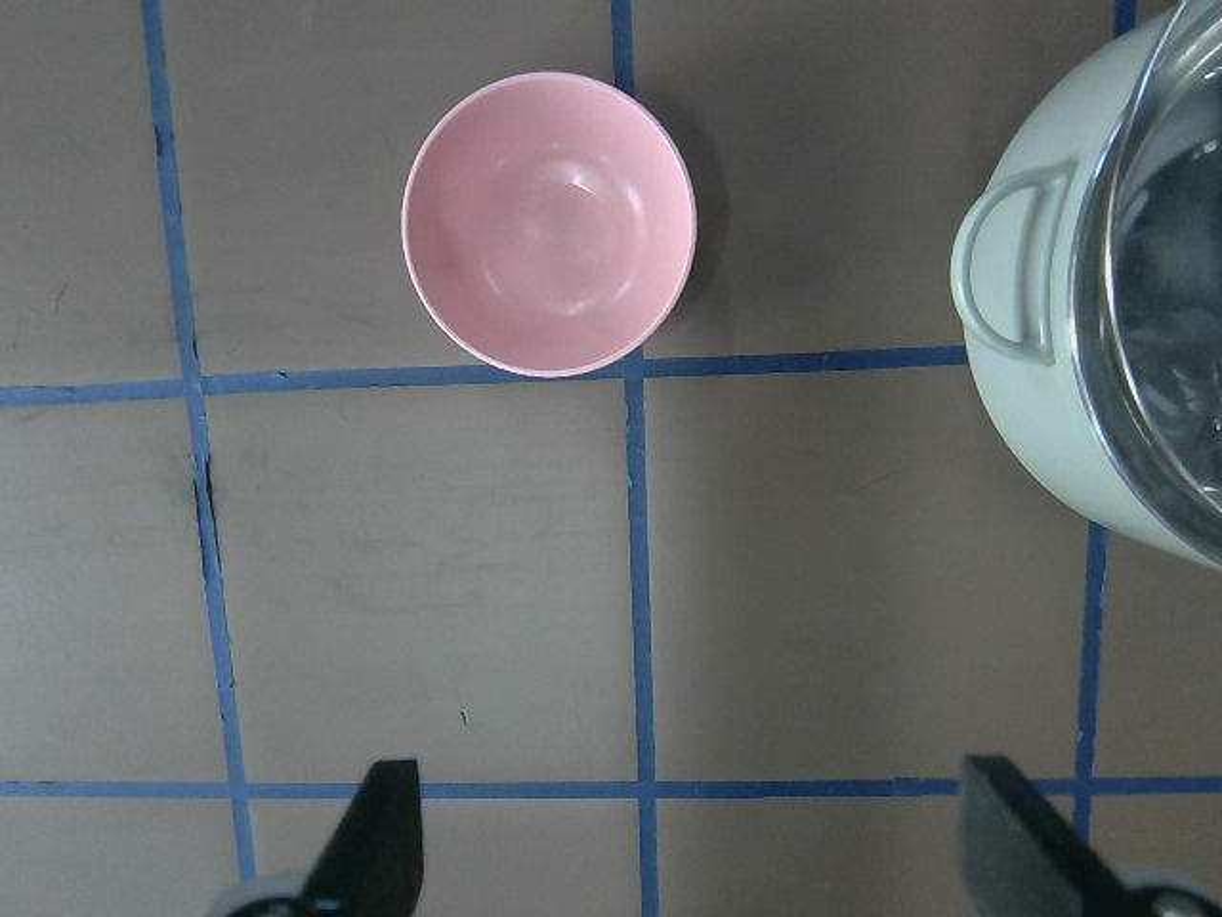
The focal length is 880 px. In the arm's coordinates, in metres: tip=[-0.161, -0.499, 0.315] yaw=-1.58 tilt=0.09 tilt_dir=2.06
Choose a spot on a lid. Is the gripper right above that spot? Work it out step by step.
Lid: at (1148, 287)
Spot straight below the gripper: (684, 483)
Gap right in the image ≈ 0.214 m
Gap up in the image ≈ 0.100 m
Image right, in the arm's axes = (cos(yaw), sin(yaw)) = (cos(-1.58), sin(-1.58)) = (-0.009, -1.000)
Image up, in the arm's axes = (-sin(yaw), cos(yaw)) = (1.000, -0.009)
Move = gap right × image right + gap up × image up = 0.214 × (-0.009, -1.000) + 0.100 × (1.000, -0.009) = (0.098, -0.215) m
Goal = tip + move = (-0.161, -0.499) + (0.098, -0.215) = (-0.063, -0.714) m
Length of the move = √(0.098² + (-0.215)²) = 0.236 m
Lined up (within 0.02 m)? 0.236 ≥ 0.02, so no
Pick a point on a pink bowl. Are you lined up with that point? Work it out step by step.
Pink bowl: at (548, 205)
Spot straight below the gripper: (684, 483)
Gap right in the image ≈ -0.068 m
Gap up in the image ≈ 0.143 m
Image right, in the arm's axes = (cos(yaw), sin(yaw)) = (cos(-1.58), sin(-1.58)) = (-0.009, -1.000)
Image up, in the arm's axes = (-sin(yaw), cos(yaw)) = (1.000, -0.009)
Move = gap right × image right + gap up × image up = -0.068 × (-0.009, -1.000) + 0.143 × (1.000, -0.009) = (0.144, 0.067) m
Goal = tip + move = (-0.161, -0.499) + (0.144, 0.067) = (-0.017, -0.432) m
Length of the move = √(0.144² + 0.067²) = 0.159 m
Lined up (within 0.02 m)? 0.159 ≥ 0.02, so no
